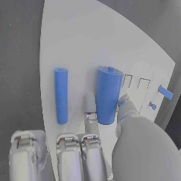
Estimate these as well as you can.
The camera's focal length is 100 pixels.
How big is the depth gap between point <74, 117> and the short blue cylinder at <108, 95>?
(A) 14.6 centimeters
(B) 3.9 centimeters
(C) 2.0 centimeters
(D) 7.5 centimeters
(C)
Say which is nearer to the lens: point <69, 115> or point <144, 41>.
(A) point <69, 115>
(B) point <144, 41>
(A)
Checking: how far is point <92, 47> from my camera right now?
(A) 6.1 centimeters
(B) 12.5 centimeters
(B)
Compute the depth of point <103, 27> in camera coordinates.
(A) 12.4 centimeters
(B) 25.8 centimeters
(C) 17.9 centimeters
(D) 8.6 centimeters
(A)
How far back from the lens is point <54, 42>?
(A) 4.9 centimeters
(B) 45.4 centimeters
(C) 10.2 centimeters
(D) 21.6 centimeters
(C)
